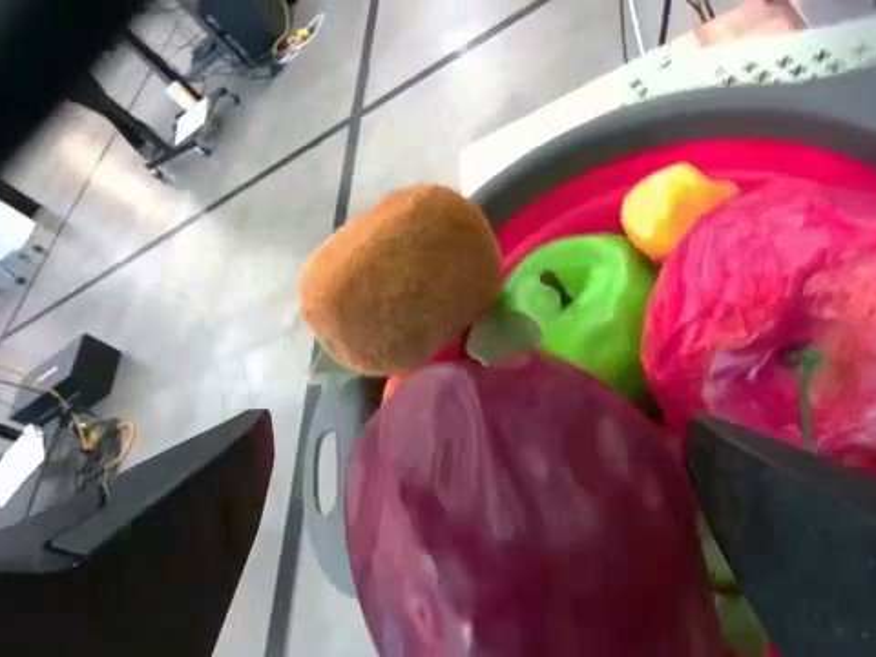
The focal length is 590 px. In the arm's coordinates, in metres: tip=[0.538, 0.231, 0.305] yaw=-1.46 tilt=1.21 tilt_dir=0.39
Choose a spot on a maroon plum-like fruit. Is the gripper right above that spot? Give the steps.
Maroon plum-like fruit: at (533, 511)
Where the gripper would land: (483, 436)
Error right in the image ≈ 0.007 m
Error up in the image ≈ -0.017 m
Image right, in the arm's axes = (cos(yaw), sin(yaw)) = (cos(-1.46), sin(-1.46)) = (0.111, -0.994)
Image up, in the arm's axes = (-sin(yaw), cos(yaw)) = (0.994, 0.111)
Move = error right × image right + error up × image up = 0.007 × (0.111, -0.994) + (-0.017) × (0.994, 0.111) = (-0.016, -0.009) m
New position = tip + move = (0.538, 0.231) + (-0.016, -0.009) = (0.522, 0.222) m
Distance to move = √((-0.016)² + (-0.009)²) = 0.018 m
Lined up (within 0.02 m)? 0.018 < 0.02, so yes
